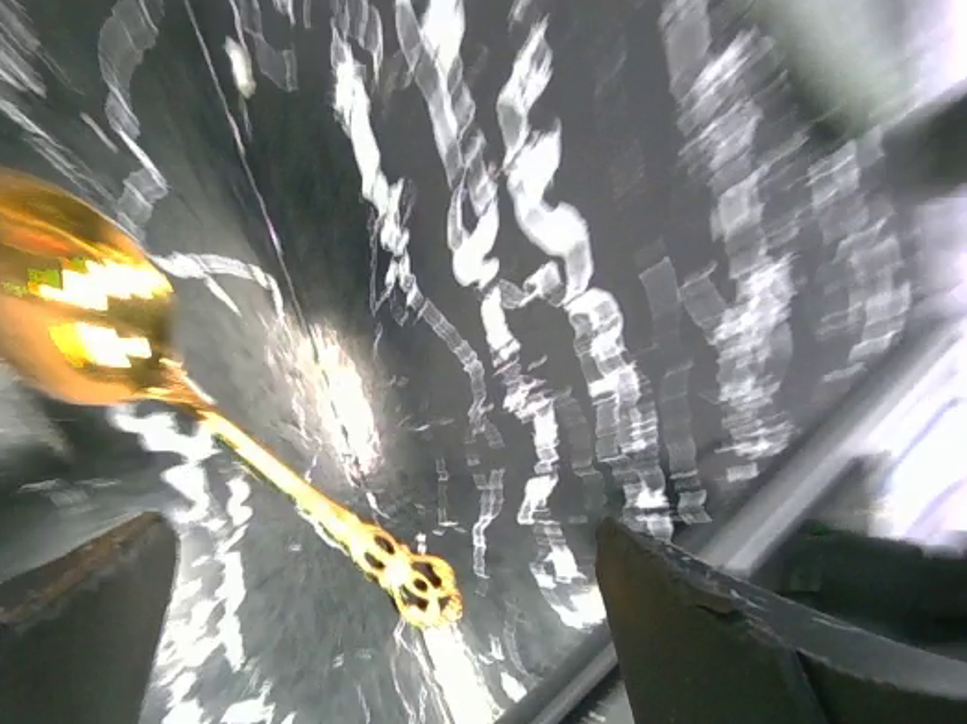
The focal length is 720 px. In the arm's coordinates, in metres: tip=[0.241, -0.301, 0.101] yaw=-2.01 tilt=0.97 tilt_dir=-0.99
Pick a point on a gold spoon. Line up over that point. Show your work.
Gold spoon: at (60, 290)
Spot straight below the gripper: (215, 483)
Offset right in the image ≈ -0.049 m
Offset up in the image ≈ 0.052 m
Image right, in the arm's axes = (cos(yaw), sin(yaw)) = (cos(-2.01), sin(-2.01)) = (-0.425, -0.905)
Image up, in the arm's axes = (-sin(yaw), cos(yaw)) = (0.905, -0.425)
Move = offset right × image right + offset up × image up = -0.049 × (-0.425, -0.905) + 0.052 × (0.905, -0.425) = (0.068, 0.022) m
Target = tip + move = (0.241, -0.301) + (0.068, 0.022) = (0.309, -0.279) m
Distance to move = √(0.068² + 0.022²) = 0.071 m
Lined up to begin with (within 0.02 m)? 0.071 ≥ 0.02, so no
